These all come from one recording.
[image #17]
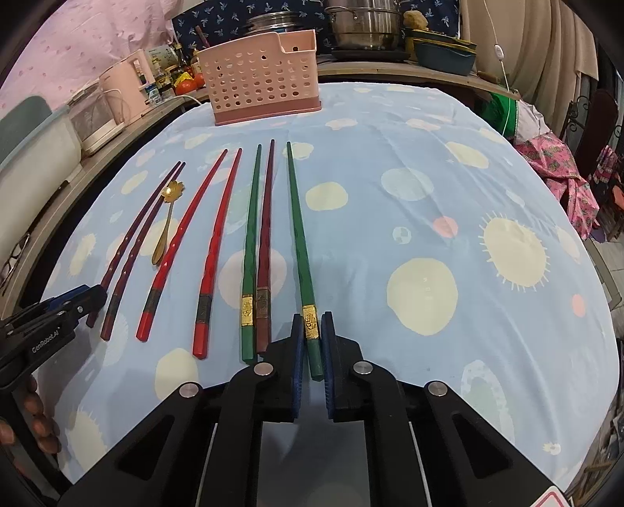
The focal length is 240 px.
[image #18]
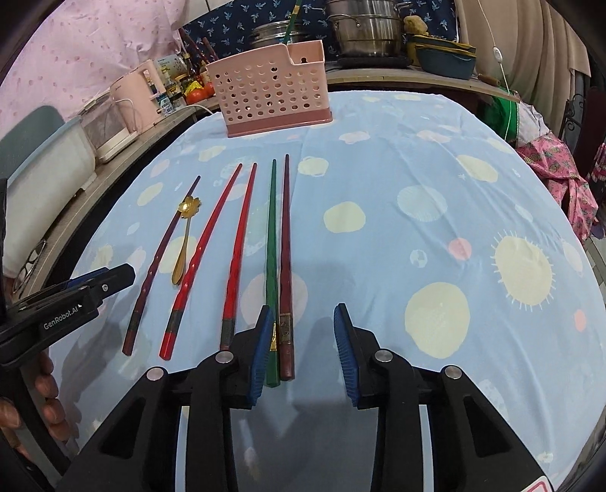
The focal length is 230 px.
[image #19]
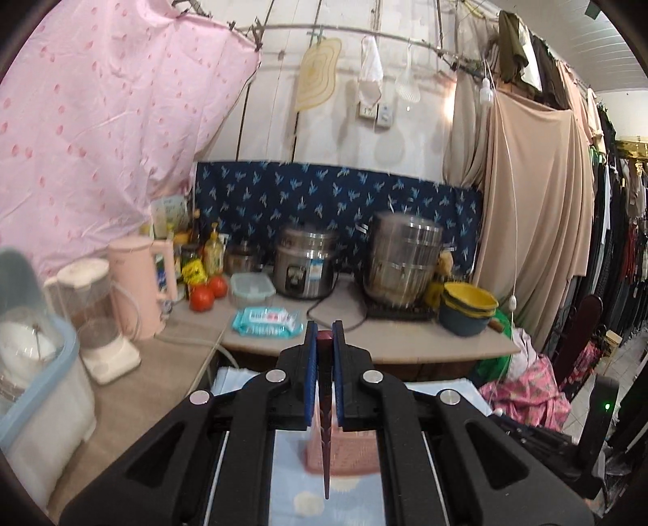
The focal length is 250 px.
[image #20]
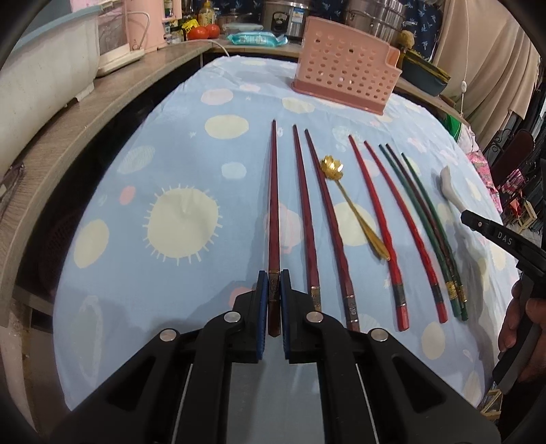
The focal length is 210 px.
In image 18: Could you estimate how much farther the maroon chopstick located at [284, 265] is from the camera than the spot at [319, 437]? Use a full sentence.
Relative to the camera, the maroon chopstick located at [284, 265] is deeper than the spot at [319, 437] by 2.9 inches.
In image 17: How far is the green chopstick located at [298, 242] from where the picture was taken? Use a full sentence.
The camera is separated from the green chopstick located at [298, 242] by 6.3 inches.
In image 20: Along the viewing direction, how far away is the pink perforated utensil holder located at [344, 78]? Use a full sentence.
Seen from the camera, the pink perforated utensil holder located at [344, 78] lies at a depth of 11.0 inches.
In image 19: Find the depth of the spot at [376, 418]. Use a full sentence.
The spot at [376, 418] appears at a camera distance of 2.4 inches.
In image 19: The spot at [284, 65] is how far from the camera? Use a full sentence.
From where the picture was taken, the spot at [284, 65] is about 38.5 inches away.
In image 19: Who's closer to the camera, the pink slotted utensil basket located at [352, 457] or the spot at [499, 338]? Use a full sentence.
For the pink slotted utensil basket located at [352, 457] versus the spot at [499, 338], closer to the camera is the pink slotted utensil basket located at [352, 457].
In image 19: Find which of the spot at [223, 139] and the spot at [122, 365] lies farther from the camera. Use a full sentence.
Measured from the camera, the farther of the spot at [223, 139] and the spot at [122, 365] is the spot at [223, 139].
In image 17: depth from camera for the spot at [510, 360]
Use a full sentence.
The spot at [510, 360] is at a depth of 3.6 inches.
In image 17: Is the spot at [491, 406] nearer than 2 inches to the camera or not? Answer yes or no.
no
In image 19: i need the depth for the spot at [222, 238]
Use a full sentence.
The depth of the spot at [222, 238] is 41.4 inches.
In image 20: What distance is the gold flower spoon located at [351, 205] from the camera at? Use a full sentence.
Along the camera's viewing axis, the gold flower spoon located at [351, 205] is 7.3 inches out.
